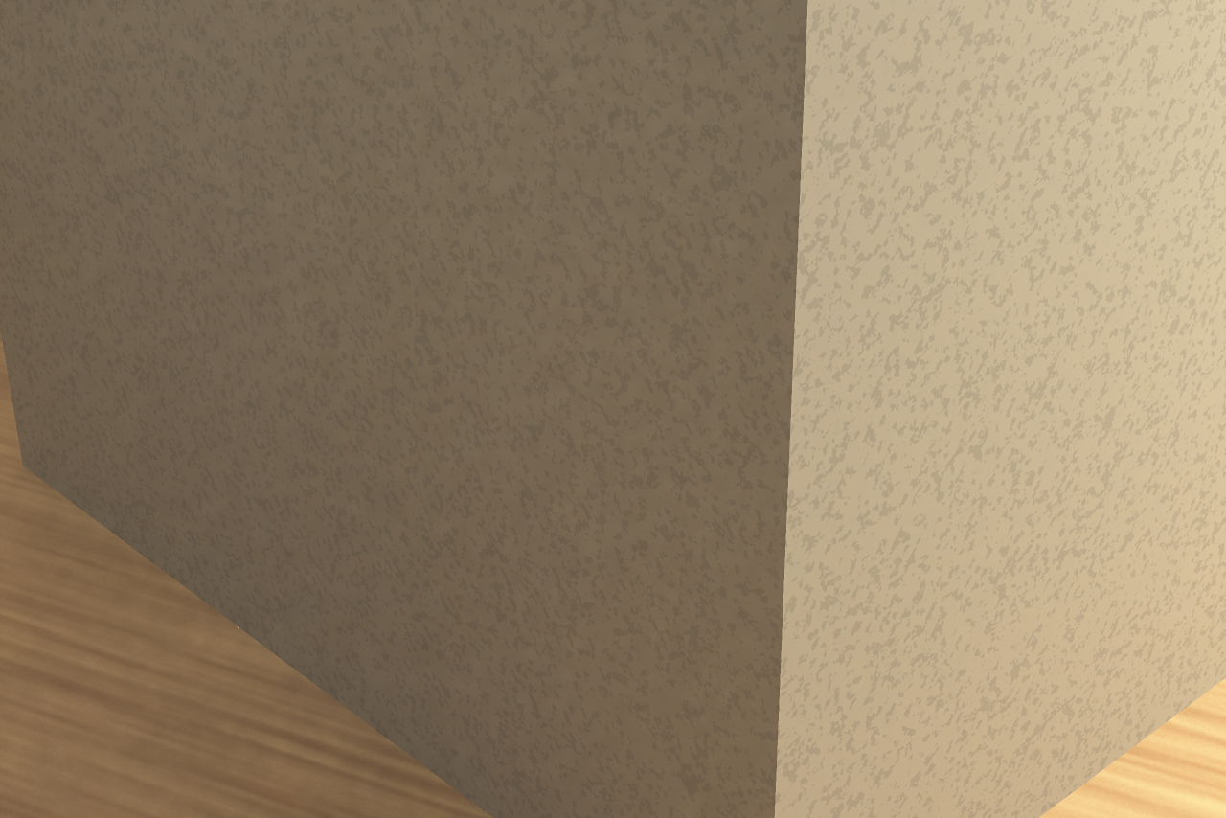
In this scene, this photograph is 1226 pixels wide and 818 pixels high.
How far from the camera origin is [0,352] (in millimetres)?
649

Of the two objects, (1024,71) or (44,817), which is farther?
(44,817)

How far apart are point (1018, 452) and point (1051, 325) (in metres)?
0.025

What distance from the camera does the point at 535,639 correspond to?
45.0cm

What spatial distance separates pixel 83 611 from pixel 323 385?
112 mm

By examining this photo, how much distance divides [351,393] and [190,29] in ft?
0.254

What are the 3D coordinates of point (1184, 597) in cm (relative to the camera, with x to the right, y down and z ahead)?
(11.9, 3.9, 49.5)

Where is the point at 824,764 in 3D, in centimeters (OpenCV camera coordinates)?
(3.7, 6.3, 41.8)

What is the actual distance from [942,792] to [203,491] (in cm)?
18.2

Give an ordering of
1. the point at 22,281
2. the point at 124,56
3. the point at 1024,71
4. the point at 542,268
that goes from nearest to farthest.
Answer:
1. the point at 1024,71
2. the point at 542,268
3. the point at 124,56
4. the point at 22,281

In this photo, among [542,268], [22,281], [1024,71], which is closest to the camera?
[1024,71]

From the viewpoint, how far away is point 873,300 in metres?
0.373

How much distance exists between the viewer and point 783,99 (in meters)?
0.344

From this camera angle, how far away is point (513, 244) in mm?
407

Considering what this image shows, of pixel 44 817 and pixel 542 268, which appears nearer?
pixel 542 268

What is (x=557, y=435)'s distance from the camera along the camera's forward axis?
0.419m

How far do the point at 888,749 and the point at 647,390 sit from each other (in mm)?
88

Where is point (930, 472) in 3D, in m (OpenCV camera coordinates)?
(0.054, 0.011, 0.405)

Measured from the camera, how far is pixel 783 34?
33.9 cm

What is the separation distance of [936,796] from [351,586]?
13.0 centimetres

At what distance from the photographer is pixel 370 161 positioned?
431mm

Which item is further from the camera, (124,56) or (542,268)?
(124,56)

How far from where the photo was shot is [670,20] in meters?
0.356
